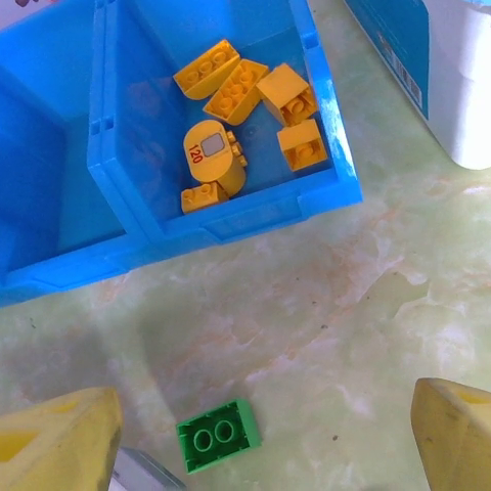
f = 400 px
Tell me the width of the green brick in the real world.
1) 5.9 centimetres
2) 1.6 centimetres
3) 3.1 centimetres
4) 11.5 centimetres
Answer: 3
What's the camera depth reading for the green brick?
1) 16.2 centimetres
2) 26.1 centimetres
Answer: 2
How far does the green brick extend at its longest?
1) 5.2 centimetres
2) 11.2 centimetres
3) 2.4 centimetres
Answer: 1
